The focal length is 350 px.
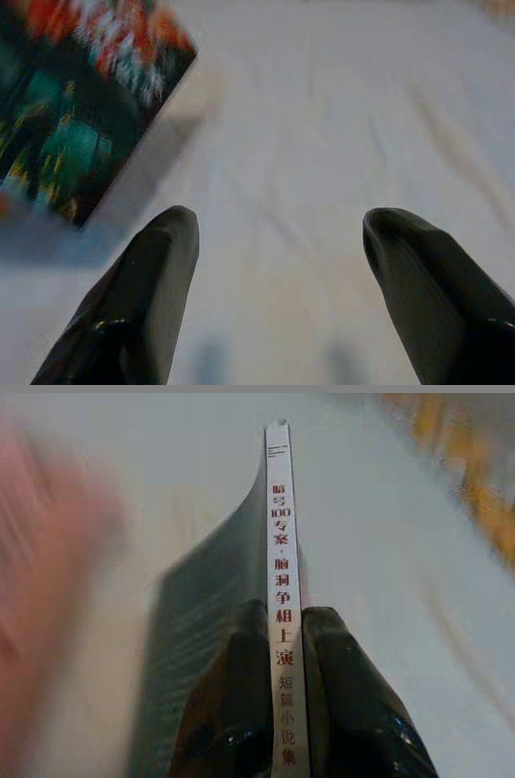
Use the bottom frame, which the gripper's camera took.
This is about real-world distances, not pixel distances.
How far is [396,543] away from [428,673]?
0.201 meters

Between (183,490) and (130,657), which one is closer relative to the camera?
(130,657)

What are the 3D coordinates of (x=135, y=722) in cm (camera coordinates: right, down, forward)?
(-7.4, 8.4, 21.0)

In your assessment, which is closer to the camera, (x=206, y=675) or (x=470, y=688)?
(x=206, y=675)

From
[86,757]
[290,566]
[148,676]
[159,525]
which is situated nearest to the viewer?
[290,566]

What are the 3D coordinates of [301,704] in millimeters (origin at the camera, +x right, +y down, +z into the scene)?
(10, 26, 76)

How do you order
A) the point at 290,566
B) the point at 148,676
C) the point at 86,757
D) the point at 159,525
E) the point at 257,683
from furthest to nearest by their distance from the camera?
1. the point at 159,525
2. the point at 148,676
3. the point at 86,757
4. the point at 290,566
5. the point at 257,683

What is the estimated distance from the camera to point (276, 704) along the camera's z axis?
0.076 m

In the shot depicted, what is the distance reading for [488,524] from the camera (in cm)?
66.8

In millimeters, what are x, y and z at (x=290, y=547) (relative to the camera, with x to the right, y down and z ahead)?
(10, -11, 100)

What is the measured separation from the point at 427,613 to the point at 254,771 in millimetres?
420

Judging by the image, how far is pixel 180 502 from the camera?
1.132ft

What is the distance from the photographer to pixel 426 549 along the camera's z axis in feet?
1.710

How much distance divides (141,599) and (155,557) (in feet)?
0.149

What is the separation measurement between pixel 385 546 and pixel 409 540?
0.221 feet

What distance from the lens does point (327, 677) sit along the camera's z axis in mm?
67

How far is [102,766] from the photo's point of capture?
0.189 metres

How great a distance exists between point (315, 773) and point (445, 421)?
1.146 meters

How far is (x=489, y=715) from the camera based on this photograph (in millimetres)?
368

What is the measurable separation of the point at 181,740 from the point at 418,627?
0.396m

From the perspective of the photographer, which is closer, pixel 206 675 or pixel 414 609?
pixel 206 675

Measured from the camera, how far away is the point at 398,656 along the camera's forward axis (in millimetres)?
359

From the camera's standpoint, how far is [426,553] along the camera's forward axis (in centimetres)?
51.6
